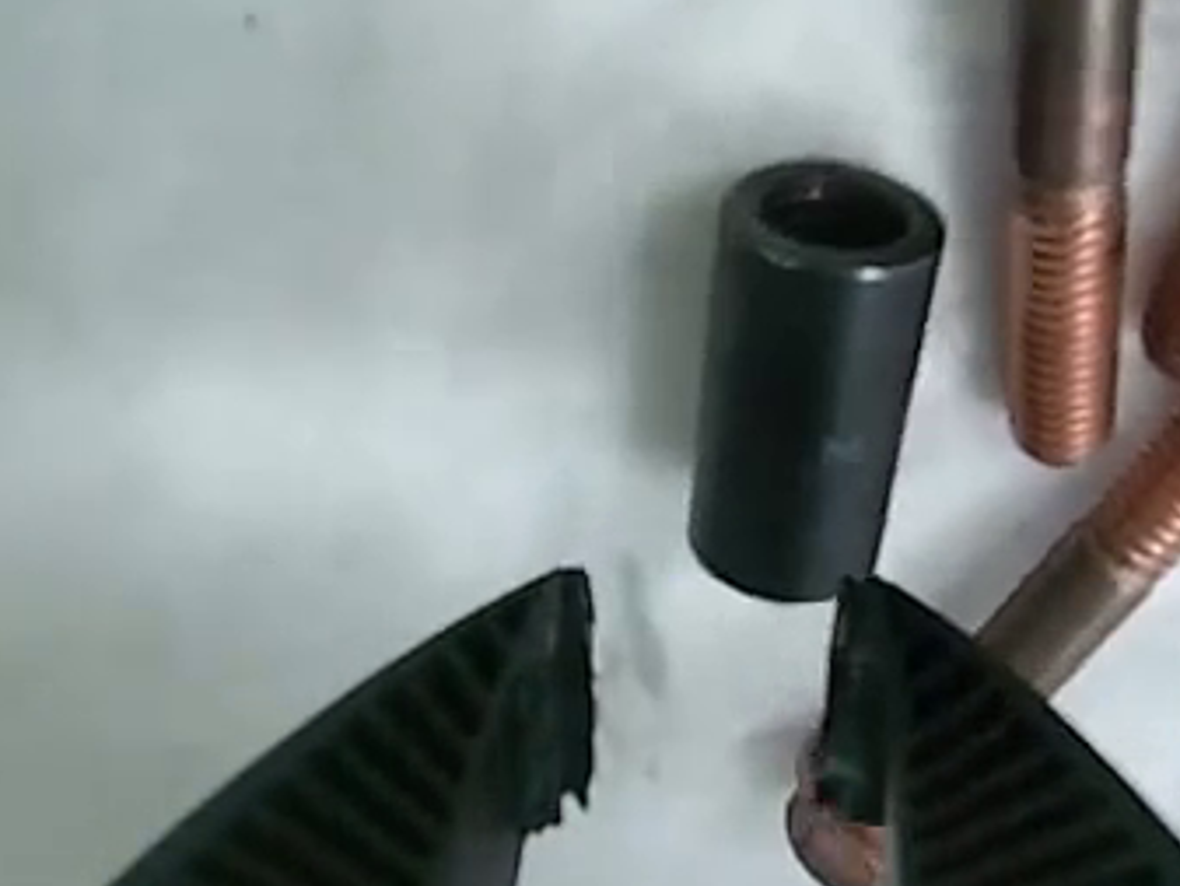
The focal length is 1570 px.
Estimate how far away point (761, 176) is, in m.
0.14
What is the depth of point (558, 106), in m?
0.13
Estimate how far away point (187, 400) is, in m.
0.15
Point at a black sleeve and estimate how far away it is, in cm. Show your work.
Location: (810, 372)
Edge pixels: (781, 602), (840, 161)
Span in the image = √((840 - 781)² + (602 - 161)²) = 445 px
Physical span ≈ 4.1 cm
Depth = focal length · physical span / span in the image = 1570 · 4.1 / 445 = 14.5 cm
